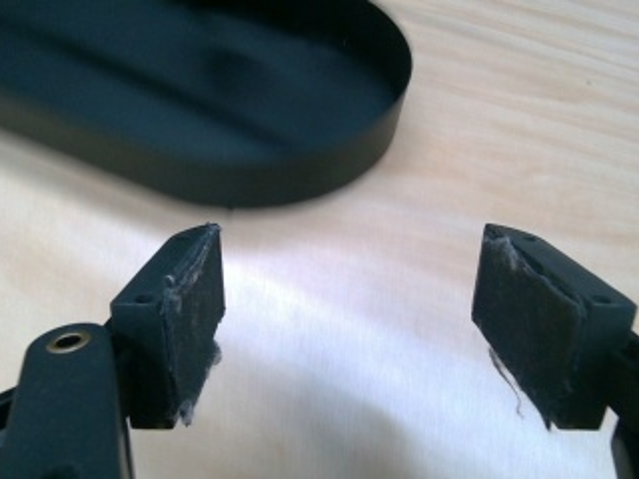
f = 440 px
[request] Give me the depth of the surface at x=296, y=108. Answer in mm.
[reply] 212
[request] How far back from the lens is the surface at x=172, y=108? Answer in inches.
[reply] 8.1
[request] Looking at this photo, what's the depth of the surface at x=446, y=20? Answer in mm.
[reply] 287
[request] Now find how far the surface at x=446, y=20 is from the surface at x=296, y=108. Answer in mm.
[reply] 146
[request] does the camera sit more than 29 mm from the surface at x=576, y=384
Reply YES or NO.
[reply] YES.
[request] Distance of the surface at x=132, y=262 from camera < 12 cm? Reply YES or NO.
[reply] NO.
